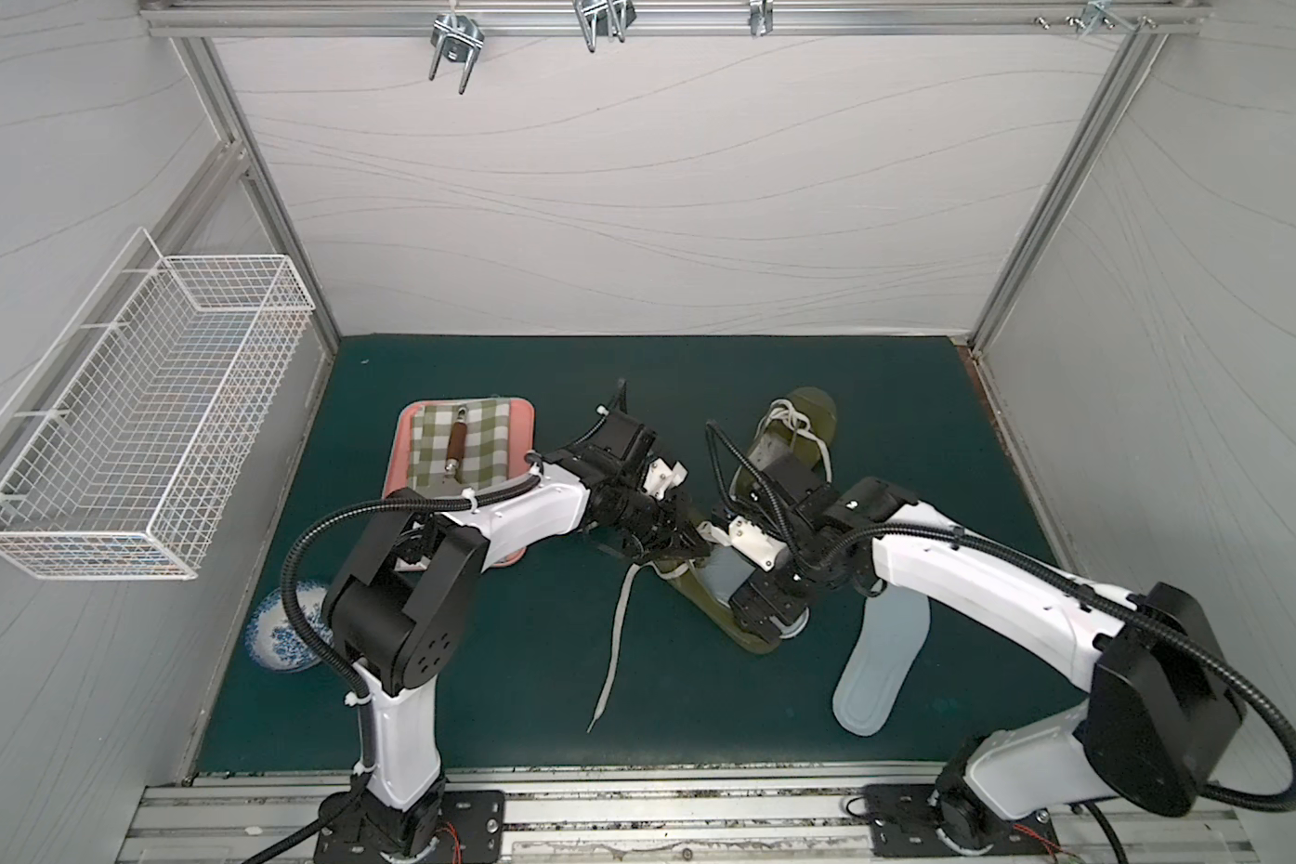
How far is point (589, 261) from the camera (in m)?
1.147
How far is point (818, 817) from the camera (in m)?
0.772
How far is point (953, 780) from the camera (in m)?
0.666
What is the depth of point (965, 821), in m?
0.659
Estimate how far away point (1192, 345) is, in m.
0.815
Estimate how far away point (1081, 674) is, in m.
0.463
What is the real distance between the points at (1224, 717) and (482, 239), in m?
1.018
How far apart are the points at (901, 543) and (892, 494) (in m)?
0.060
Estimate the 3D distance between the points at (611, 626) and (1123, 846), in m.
0.607
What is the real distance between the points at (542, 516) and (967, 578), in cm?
35.6
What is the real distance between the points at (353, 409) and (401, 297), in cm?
20.8
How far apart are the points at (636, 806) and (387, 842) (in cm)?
26.6
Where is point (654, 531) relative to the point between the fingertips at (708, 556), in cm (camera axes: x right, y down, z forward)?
-7.2, -4.4, -6.8
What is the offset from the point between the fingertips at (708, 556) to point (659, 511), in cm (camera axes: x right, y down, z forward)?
-6.6, -6.7, -6.0
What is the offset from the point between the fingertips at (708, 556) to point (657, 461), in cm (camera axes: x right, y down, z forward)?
-6.6, -12.2, 0.9
